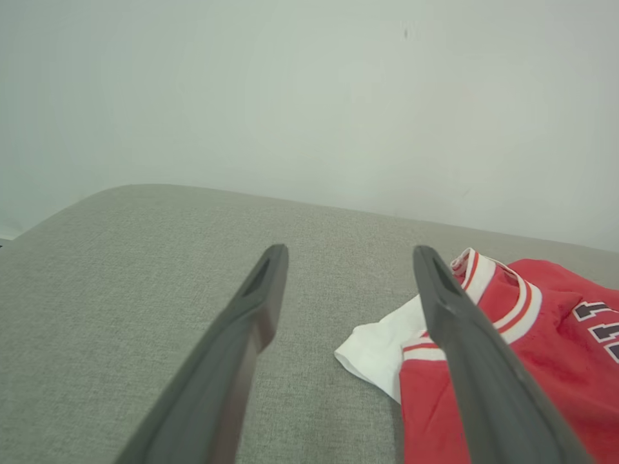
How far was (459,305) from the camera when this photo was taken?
2.94 inches

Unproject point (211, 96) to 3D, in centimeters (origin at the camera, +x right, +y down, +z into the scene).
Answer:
(-17.2, -24.0, 57.3)

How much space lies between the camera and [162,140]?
2.023ft

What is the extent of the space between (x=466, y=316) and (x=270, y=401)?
6.23 inches

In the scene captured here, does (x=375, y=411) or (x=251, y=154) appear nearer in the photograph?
(x=375, y=411)

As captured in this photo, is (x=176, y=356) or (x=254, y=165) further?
(x=254, y=165)

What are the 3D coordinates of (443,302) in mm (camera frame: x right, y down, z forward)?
(35, 18, 77)

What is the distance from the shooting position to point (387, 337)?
21.6 centimetres

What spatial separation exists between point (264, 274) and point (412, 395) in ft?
0.467

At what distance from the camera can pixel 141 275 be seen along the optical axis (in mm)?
281

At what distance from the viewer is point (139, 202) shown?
41.7cm

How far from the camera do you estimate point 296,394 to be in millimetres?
194

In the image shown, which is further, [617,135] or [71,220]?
[617,135]

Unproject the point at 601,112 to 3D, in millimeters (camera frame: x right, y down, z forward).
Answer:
(538, -223, 515)

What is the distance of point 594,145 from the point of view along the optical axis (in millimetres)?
541

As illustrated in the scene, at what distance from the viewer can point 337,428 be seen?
0.178 m

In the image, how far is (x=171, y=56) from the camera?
1.809 ft

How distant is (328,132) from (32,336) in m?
0.497

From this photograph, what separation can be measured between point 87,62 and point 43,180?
27.1cm

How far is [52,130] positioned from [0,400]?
2.015 feet

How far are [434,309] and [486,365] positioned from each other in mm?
21

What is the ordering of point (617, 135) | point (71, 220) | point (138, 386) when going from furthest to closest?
point (617, 135) → point (71, 220) → point (138, 386)

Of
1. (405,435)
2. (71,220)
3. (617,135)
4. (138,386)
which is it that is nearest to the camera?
(405,435)
